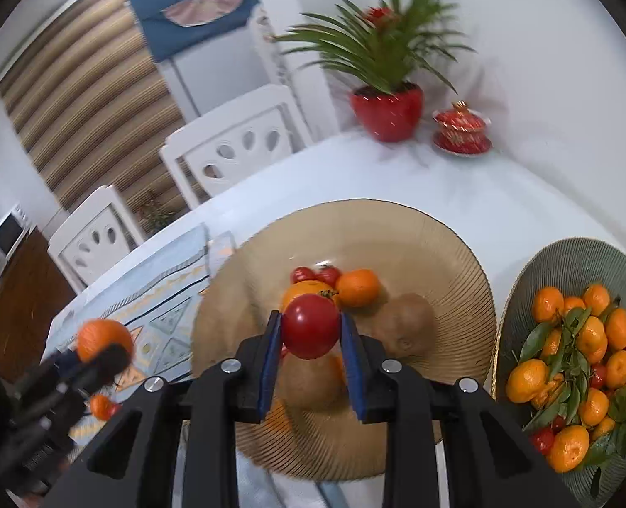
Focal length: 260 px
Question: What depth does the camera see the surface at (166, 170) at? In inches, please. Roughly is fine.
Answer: 59

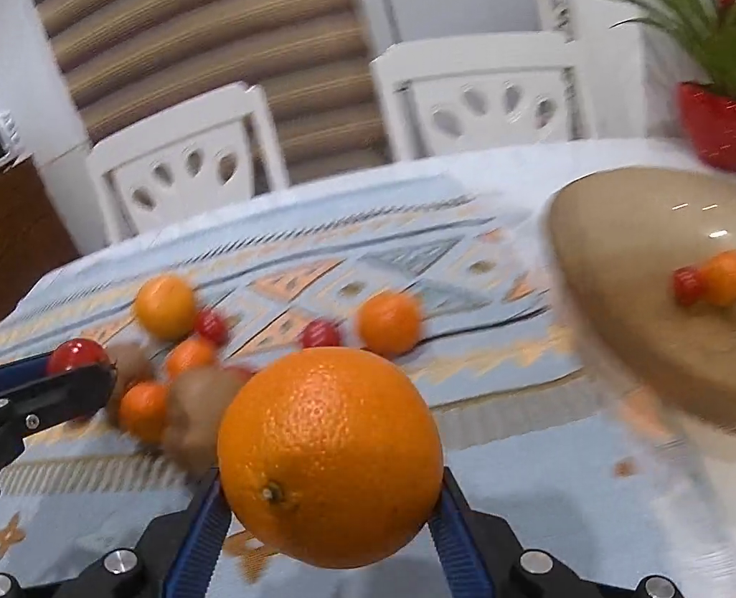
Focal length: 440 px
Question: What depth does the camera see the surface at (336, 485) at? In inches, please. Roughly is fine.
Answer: 3

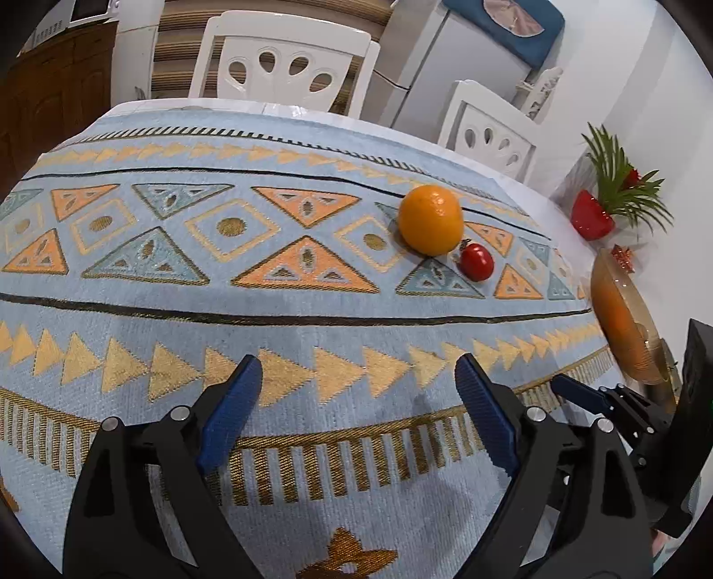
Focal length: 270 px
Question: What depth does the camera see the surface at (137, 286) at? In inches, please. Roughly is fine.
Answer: 4

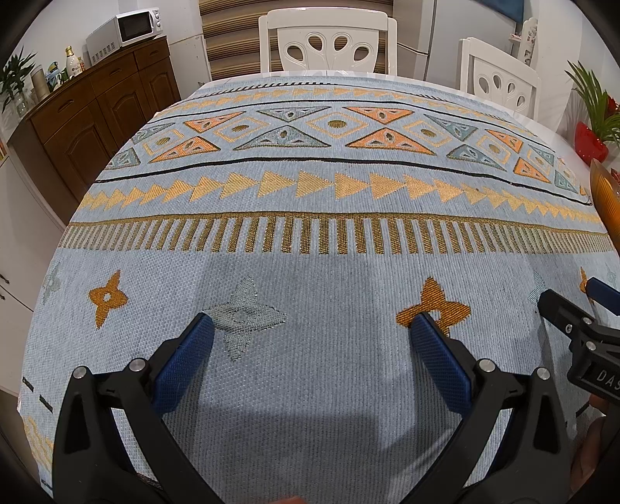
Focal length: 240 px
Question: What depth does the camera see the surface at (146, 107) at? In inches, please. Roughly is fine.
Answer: 38

